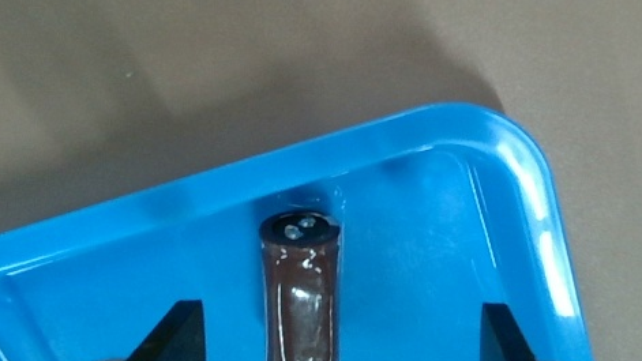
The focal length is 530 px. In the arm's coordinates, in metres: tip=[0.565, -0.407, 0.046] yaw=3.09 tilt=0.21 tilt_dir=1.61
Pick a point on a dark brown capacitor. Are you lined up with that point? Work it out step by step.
Dark brown capacitor: at (303, 301)
Spot straight below the gripper: (345, 277)
Offset right in the image: about -0.015 m
Offset up in the image: about -0.004 m
Image right, in the arm's axes = (cos(yaw), sin(yaw)) = (cos(3.09), sin(3.09)) = (-0.999, 0.052)
Image up, in the arm's axes = (-sin(yaw), cos(yaw)) = (-0.052, -0.999)
Move = offset right * image right + offset up * image up = -0.015 * (-0.999, 0.052) + (-0.004) * (-0.052, -0.999) = (0.015, 0.003) m
Target = tip + move = (0.565, -0.407) + (0.015, 0.003) = (0.580, -0.404) m
Length of the move = sqrt(0.015^2 + 0.003^2) = 0.015 m
Lined up (within 0.02 m)? 0.015 < 0.02, so yes
